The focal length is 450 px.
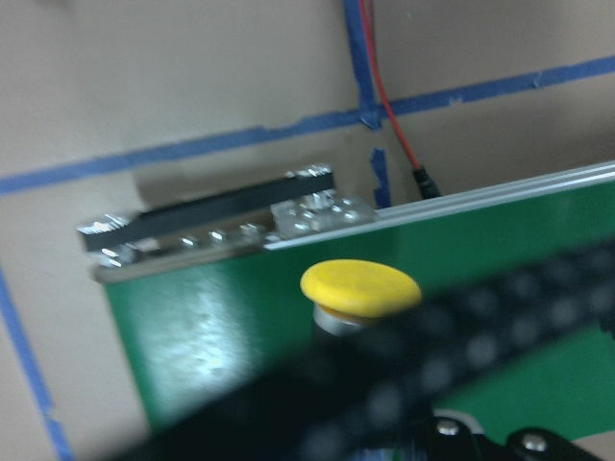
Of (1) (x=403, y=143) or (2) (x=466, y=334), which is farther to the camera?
(1) (x=403, y=143)

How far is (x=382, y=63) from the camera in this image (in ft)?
0.855

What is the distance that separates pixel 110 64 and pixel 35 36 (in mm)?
41

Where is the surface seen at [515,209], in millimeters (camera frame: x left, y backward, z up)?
(-99, -215, 11)

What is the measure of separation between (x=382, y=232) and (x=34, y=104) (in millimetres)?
204

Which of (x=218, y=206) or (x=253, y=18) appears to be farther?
(x=253, y=18)

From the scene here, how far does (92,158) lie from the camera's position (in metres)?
0.258

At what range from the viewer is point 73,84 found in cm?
24.7

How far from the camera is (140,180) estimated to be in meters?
0.263

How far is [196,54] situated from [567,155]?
0.237m

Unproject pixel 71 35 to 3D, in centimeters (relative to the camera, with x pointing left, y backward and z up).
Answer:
(12.9, -24.0, 10.7)

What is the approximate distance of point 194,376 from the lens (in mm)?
222

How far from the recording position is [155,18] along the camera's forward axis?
0.242 metres

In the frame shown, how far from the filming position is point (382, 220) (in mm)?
211

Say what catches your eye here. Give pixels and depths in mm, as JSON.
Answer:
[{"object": "yellow button", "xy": [360, 289], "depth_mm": 166}]

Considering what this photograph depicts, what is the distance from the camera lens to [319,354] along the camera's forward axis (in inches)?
5.87

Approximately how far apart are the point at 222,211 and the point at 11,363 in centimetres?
19.0

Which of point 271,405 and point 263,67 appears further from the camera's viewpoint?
point 263,67
